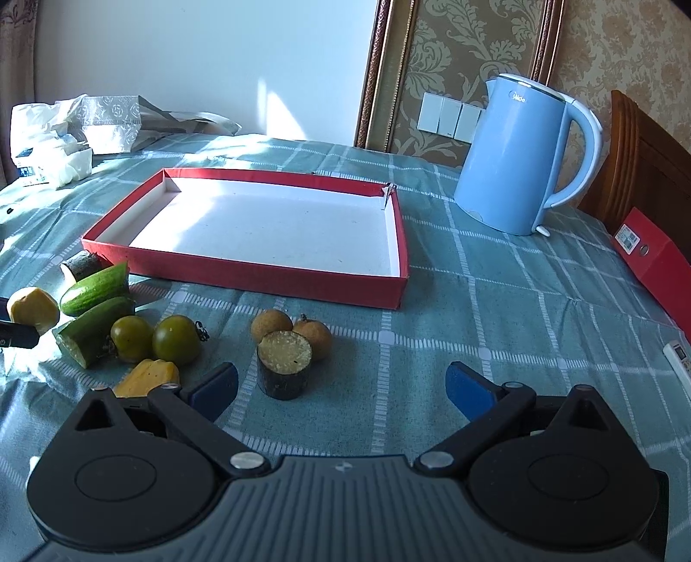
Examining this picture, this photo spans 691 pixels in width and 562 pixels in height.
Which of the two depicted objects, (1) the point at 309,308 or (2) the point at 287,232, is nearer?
(1) the point at 309,308

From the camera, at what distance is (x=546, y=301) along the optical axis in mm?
316

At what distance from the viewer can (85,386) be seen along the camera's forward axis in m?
0.17

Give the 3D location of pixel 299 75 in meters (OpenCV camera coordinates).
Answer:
(-0.102, -0.511, 0.655)

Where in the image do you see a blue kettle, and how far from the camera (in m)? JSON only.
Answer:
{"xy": [518, 156], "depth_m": 0.381}

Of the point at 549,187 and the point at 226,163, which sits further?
the point at 226,163

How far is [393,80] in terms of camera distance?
578 mm

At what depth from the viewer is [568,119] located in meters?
0.33

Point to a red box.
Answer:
[656, 263]

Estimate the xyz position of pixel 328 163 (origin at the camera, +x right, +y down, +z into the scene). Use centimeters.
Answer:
(-2.3, -21.1, 52.2)

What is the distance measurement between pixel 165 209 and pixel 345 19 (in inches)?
22.93

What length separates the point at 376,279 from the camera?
25.1 centimetres

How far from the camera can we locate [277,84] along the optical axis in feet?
2.23

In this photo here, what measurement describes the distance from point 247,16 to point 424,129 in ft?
1.72

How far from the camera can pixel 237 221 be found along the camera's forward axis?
346 millimetres

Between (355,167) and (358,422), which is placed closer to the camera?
(358,422)

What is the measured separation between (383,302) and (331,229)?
125mm

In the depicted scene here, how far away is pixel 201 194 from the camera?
0.39 meters

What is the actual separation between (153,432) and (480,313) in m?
0.29
